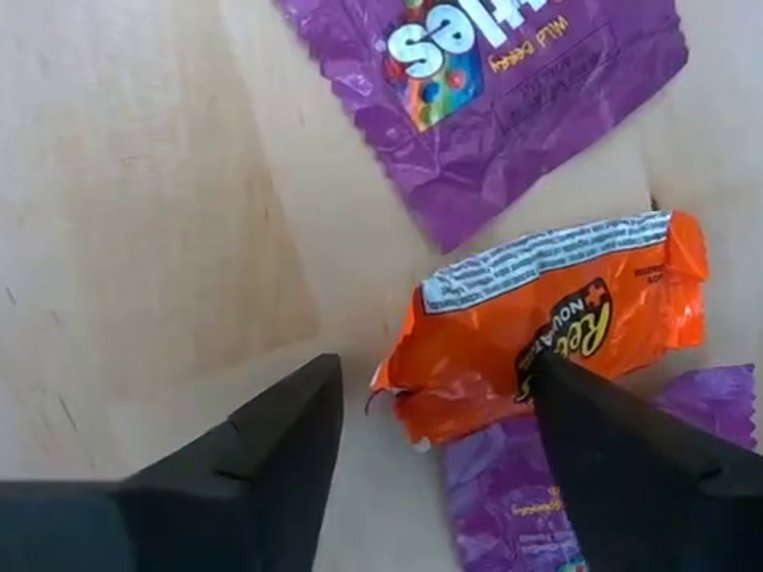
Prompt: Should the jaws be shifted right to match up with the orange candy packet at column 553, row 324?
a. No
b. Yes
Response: b.

